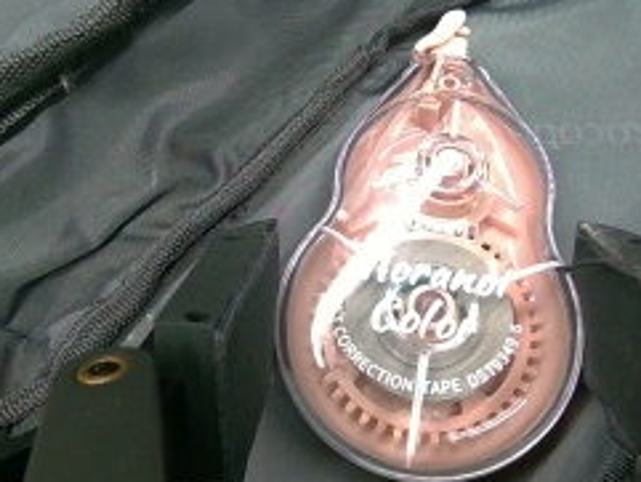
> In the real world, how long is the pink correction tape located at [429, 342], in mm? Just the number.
65
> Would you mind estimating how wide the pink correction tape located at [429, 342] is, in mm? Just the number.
44
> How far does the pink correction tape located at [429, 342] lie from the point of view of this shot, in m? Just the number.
0.086
